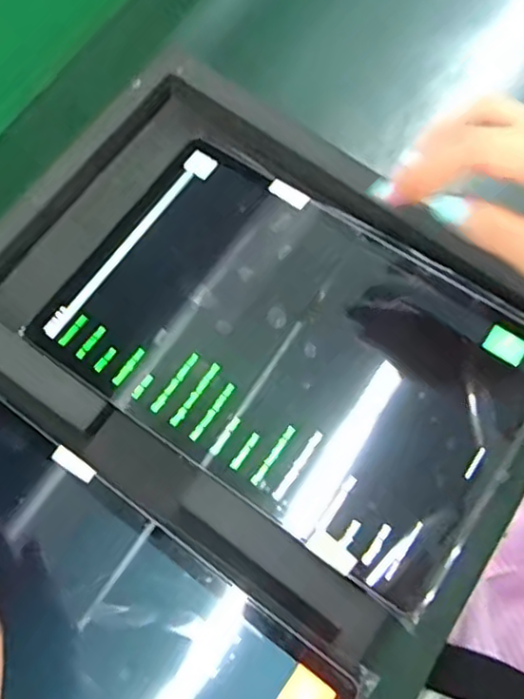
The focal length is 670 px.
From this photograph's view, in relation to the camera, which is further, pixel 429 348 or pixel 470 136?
pixel 429 348

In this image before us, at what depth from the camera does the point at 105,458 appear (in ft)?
1.154

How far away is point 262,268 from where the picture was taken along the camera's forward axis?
0.386 metres

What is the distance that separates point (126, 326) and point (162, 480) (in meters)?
0.089

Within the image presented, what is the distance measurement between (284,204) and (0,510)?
0.245 meters

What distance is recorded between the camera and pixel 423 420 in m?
0.357

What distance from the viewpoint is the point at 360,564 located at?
33.3 cm

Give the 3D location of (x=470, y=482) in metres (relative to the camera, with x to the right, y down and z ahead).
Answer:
(0.105, 0.067, 0.345)

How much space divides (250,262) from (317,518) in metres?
0.147

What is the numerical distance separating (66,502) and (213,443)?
11.3cm

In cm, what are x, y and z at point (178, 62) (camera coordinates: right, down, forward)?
(-5.3, -18.2, 41.8)

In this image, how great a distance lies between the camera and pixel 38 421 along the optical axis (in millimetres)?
360

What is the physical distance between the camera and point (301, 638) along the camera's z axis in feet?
1.057

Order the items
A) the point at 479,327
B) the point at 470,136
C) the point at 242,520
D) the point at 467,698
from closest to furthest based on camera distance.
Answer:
1. the point at 470,136
2. the point at 242,520
3. the point at 479,327
4. the point at 467,698

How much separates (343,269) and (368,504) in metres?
0.131

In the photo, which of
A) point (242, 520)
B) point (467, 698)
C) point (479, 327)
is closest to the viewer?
point (242, 520)

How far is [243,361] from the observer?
1.209 ft

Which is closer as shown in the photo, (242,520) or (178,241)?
(242,520)

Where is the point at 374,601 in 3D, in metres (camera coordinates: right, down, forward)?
(0.053, 0.120, 0.328)

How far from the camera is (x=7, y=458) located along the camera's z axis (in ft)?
1.312

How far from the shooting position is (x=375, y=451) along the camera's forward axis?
1.157 feet

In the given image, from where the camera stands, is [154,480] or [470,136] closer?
[470,136]

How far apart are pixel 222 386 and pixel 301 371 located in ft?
0.145
